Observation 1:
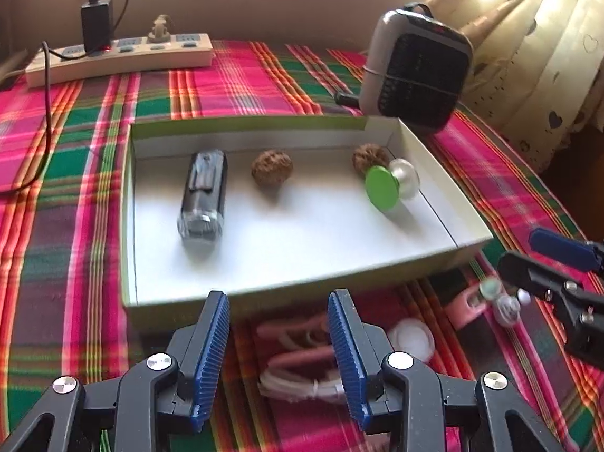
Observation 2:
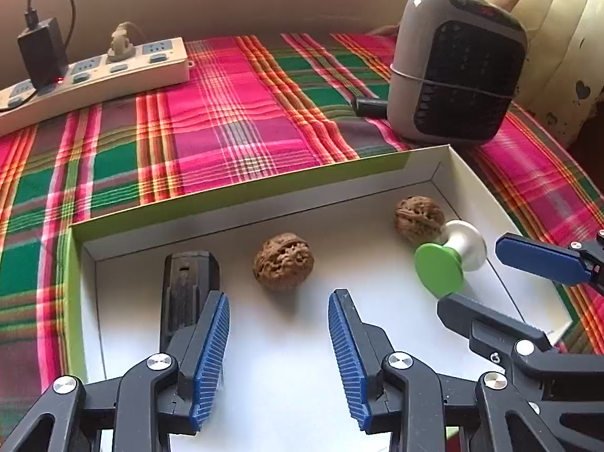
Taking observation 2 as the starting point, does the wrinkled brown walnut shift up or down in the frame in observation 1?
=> up
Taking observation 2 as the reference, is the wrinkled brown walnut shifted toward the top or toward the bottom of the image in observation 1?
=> toward the top
